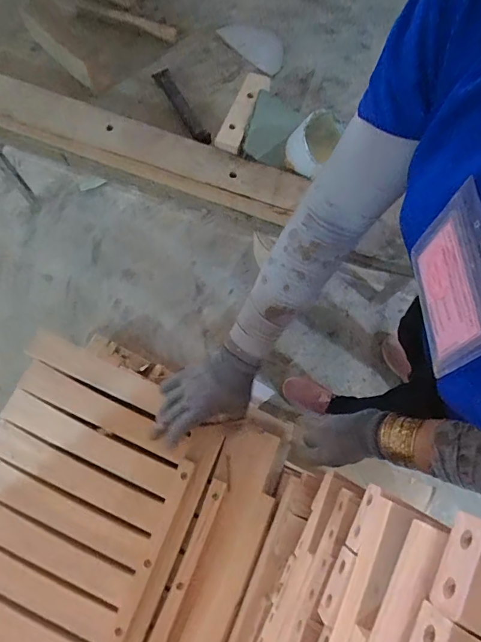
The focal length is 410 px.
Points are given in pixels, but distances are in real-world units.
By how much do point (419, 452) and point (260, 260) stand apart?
1022 mm

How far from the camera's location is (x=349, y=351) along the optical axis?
133.7cm

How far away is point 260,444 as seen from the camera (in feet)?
1.844

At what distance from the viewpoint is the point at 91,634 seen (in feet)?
1.699

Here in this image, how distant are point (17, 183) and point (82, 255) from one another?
0.293 meters

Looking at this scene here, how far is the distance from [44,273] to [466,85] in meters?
1.378

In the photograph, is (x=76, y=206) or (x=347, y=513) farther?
(x=76, y=206)

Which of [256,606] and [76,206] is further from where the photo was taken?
[76,206]

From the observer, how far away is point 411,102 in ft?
0.950

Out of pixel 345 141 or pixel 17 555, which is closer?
pixel 345 141

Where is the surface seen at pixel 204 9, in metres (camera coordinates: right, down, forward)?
(-0.058, -0.504, 0.669)

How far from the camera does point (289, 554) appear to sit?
45.9 centimetres

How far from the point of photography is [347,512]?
334mm

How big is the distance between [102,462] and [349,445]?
0.347m

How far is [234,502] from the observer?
0.548 metres

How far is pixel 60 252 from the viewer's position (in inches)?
54.63

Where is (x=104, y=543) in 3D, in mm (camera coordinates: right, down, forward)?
(-180, 293, 545)

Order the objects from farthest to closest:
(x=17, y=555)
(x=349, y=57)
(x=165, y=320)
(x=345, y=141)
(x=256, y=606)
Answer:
(x=165, y=320), (x=349, y=57), (x=17, y=555), (x=256, y=606), (x=345, y=141)

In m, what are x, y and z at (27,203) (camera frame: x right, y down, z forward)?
(-0.732, -0.404, 1.416)

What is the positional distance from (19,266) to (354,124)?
4.119ft

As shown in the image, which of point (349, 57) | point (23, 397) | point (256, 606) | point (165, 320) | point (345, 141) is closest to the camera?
point (345, 141)

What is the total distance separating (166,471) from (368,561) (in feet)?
1.160

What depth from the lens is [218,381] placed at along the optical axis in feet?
1.694
